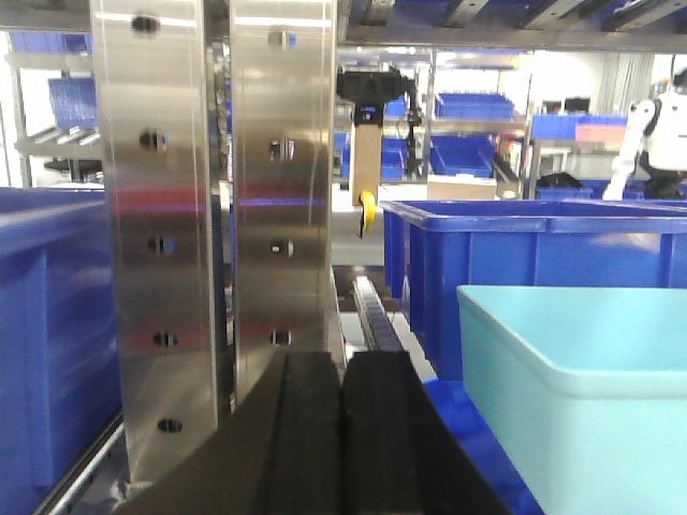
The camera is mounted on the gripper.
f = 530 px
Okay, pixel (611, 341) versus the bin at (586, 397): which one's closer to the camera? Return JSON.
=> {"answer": "bin at (586, 397)"}
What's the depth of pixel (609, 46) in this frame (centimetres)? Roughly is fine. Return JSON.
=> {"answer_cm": 95}
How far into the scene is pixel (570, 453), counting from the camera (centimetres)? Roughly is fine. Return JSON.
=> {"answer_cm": 28}
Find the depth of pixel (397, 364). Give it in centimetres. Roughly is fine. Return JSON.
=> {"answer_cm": 10}
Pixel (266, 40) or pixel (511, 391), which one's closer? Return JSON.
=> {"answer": "pixel (266, 40)"}
